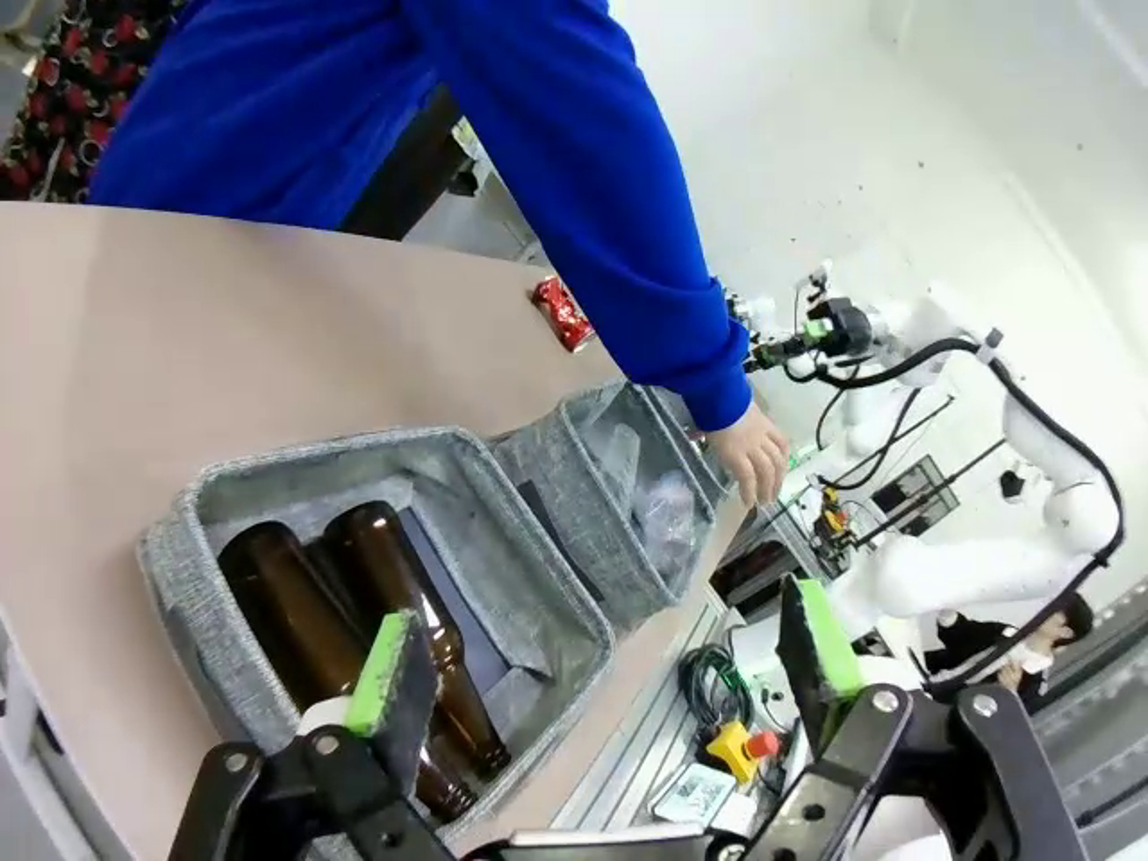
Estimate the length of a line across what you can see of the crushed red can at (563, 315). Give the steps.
Real span ≈ 12.5 cm
Endpoints: (540, 282), (584, 345)
Apparent span = sqrt((584 - 540)^2 + (345 - 282)^2) = 77 px
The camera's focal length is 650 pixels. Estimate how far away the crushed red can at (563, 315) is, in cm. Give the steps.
Depth = focal length * real span / apparent span = 650 * 12.5 / 77 = 105.5 cm
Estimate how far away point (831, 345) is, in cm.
92.0
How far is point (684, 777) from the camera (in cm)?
76.2
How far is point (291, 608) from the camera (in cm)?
32.6
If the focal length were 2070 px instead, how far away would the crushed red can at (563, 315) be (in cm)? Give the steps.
Depth = focal length * real span / apparent span = 2070 * 12.5 / 77 = 336.0 cm
